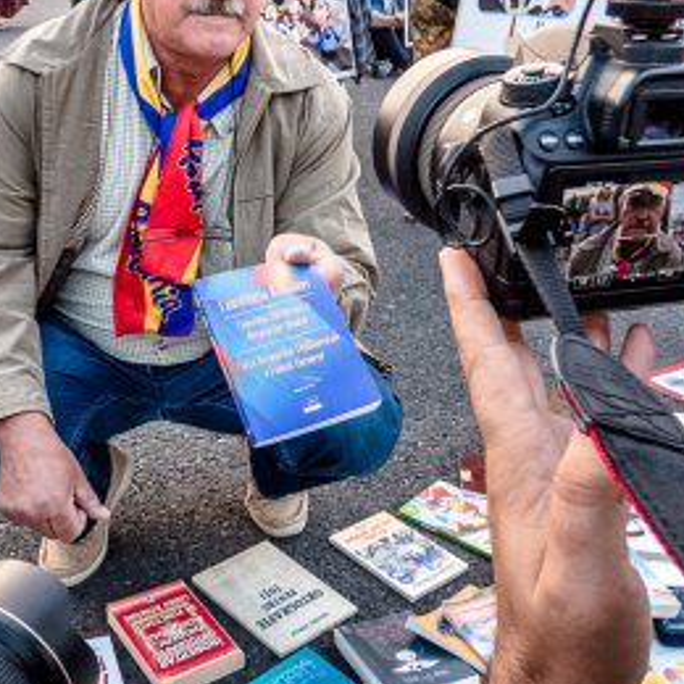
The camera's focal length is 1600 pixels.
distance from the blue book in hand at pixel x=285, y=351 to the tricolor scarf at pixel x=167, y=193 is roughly 1 ft
